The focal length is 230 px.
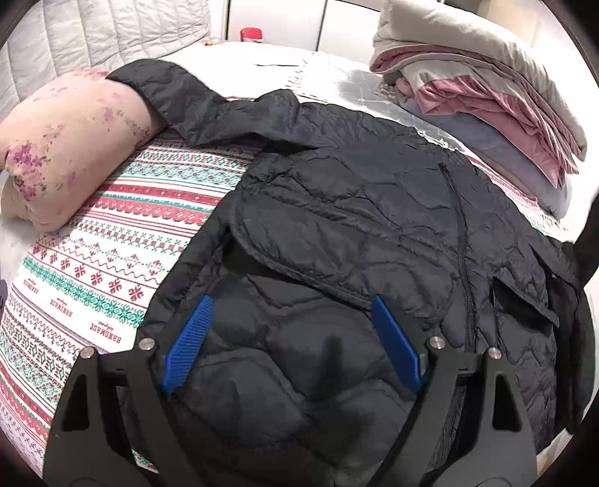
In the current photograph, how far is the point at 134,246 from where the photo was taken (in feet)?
0.629

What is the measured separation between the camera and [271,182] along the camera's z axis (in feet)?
0.717

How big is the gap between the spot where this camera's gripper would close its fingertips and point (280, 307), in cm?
1.8

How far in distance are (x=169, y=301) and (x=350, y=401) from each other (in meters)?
0.142

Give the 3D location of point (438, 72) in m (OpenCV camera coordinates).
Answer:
(0.344, -0.385, 0.345)

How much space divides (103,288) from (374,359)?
9.28 inches

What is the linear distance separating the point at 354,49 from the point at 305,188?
2061 millimetres

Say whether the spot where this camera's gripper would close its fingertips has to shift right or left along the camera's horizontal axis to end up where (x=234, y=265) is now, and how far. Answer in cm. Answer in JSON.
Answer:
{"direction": "left", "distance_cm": 4.1}

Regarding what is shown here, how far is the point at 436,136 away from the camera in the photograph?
45.5 cm

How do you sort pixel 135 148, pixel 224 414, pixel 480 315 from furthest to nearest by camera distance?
pixel 135 148, pixel 480 315, pixel 224 414

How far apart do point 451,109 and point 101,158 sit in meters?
0.687

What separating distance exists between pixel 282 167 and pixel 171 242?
0.440 feet

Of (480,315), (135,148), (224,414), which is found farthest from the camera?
(135,148)

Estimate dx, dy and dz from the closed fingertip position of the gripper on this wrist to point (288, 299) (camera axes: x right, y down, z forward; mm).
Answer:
(-1, 5, 16)

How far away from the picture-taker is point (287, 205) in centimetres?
18.6

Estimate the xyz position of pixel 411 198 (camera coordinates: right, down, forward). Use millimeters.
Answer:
(140, -46, 238)

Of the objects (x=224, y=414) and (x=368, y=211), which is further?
(x=368, y=211)

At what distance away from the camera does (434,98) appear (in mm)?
385

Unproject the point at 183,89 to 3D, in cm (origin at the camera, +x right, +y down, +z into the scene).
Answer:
(-16.5, -22.9, 27.1)

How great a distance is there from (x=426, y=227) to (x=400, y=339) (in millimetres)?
178

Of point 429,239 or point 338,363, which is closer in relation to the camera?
point 338,363

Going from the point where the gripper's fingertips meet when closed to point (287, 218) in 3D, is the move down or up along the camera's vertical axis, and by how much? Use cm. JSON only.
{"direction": "up", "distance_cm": 5.0}

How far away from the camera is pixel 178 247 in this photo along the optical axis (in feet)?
0.666

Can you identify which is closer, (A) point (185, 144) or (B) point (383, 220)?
(B) point (383, 220)

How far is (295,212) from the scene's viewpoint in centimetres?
17.7

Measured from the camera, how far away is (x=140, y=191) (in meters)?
0.230

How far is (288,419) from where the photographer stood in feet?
0.345
